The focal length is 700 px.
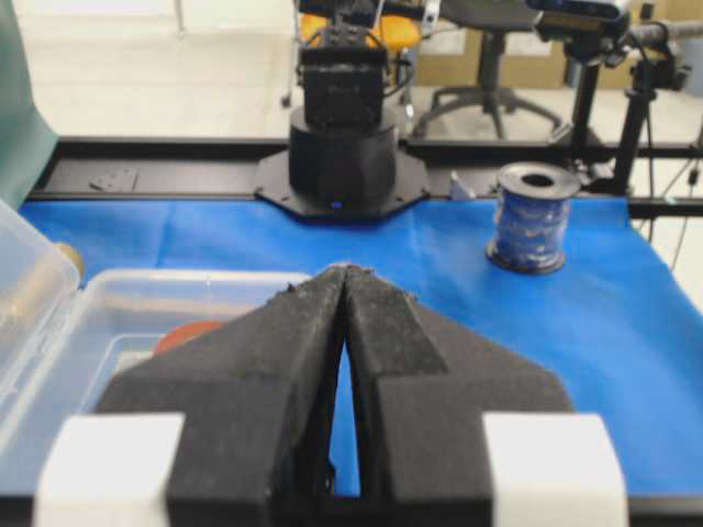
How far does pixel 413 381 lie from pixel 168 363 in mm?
35

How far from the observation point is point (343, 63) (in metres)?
0.62

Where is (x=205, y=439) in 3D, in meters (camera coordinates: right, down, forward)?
(-0.016, 0.022, 0.085)

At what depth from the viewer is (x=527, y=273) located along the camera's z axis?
590 millimetres

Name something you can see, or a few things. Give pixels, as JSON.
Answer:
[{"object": "box", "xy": [132, 295]}]

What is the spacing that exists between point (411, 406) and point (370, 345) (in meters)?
0.02

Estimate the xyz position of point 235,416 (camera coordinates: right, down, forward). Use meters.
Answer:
(-0.013, 0.020, 0.089)

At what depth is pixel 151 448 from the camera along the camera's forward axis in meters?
0.08

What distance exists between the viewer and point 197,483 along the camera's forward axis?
0.249 ft

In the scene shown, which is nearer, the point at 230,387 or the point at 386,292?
the point at 230,387

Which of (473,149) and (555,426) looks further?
(473,149)

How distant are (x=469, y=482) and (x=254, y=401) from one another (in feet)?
0.10

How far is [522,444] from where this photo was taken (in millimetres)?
77

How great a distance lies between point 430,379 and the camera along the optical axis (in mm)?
93

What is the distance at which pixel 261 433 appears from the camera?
87 mm

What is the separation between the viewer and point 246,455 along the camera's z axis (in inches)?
3.23

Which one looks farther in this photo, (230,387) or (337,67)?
(337,67)
